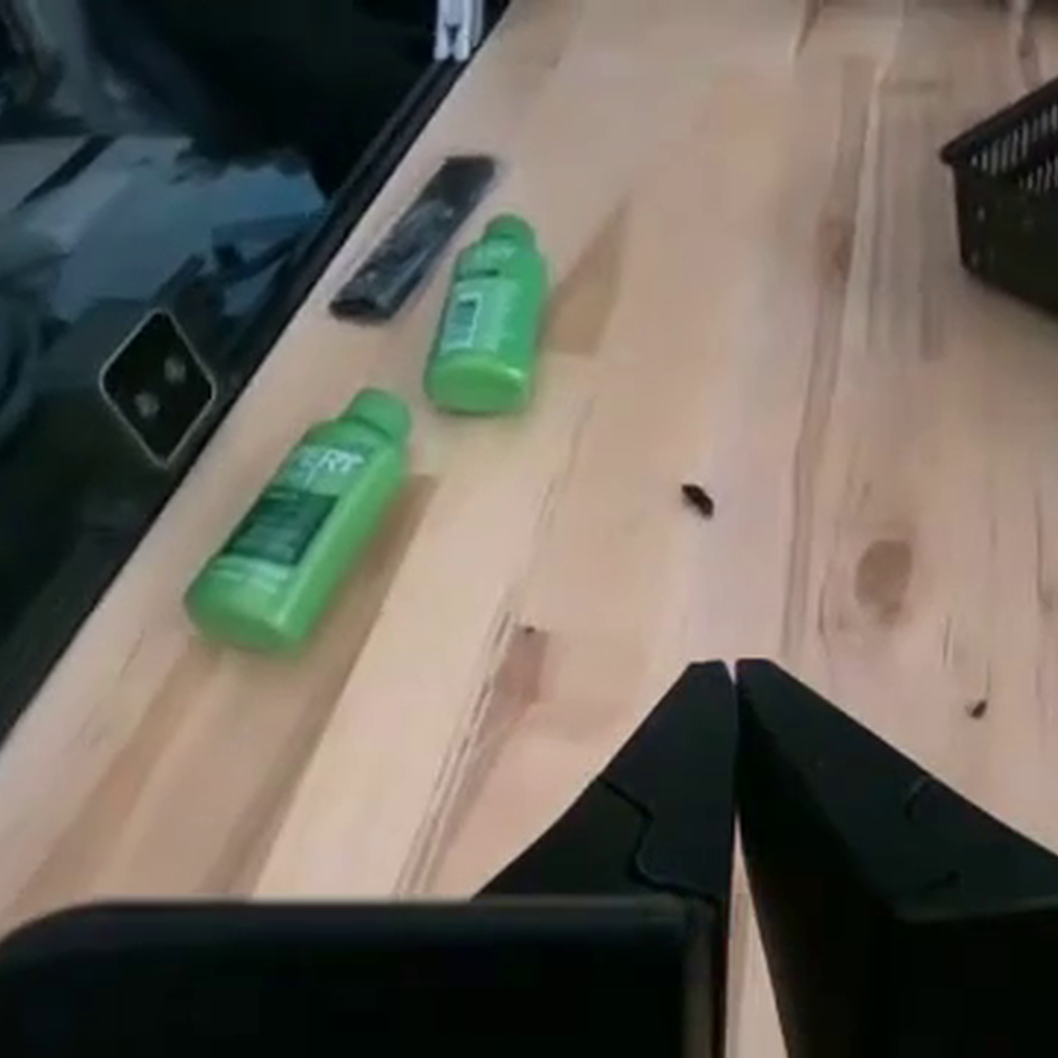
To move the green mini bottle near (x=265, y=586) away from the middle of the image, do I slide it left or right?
Left
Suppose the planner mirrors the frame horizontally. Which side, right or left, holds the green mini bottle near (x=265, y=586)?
Right
